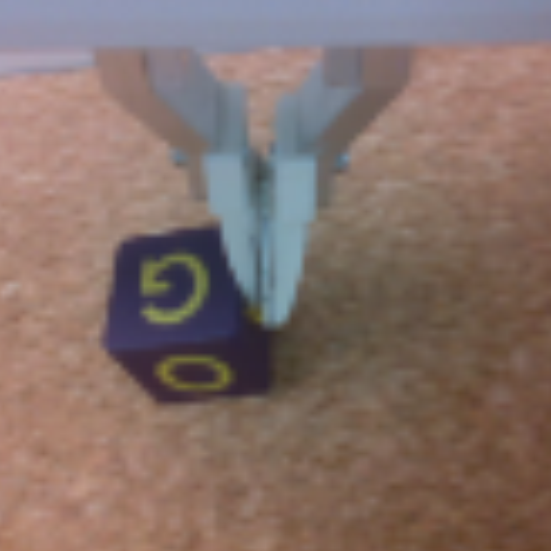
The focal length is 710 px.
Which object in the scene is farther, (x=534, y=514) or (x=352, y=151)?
(x=352, y=151)

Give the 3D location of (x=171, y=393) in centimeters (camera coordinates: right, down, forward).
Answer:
(-2.8, 3.2, 19.4)

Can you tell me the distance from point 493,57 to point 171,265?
13.6 cm

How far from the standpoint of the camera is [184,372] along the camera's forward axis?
273 mm

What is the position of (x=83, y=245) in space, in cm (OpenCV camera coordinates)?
(-6.4, -1.0, 23.9)

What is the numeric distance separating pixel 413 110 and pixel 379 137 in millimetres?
15

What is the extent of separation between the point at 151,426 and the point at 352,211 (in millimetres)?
90

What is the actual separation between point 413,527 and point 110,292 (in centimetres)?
12.1

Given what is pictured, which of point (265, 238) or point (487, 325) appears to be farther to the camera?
point (265, 238)

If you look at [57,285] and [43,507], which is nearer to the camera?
[43,507]

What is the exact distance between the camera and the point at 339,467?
0.602 ft

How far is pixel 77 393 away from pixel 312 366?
70mm

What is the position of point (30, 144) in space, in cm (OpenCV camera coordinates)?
(-9.2, -4.9, 26.9)

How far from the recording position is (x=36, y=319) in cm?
22.7

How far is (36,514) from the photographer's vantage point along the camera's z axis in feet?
0.63

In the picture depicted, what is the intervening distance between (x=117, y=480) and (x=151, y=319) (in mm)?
73

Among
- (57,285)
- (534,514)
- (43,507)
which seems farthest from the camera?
(57,285)

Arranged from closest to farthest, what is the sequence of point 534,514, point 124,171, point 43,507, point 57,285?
point 534,514 < point 43,507 < point 57,285 < point 124,171

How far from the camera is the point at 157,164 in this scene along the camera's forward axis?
0.25 metres

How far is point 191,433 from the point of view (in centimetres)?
19.6

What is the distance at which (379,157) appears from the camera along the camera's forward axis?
0.23m

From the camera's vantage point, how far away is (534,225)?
0.21 m

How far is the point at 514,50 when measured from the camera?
0.804 ft
